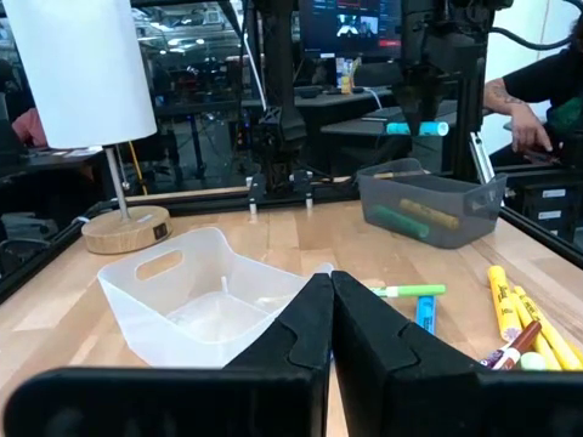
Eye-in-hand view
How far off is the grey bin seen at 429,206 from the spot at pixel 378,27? about 119.3 cm
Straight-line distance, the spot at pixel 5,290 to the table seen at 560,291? about 67.2 cm
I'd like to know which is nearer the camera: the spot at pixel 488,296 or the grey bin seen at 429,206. the spot at pixel 488,296
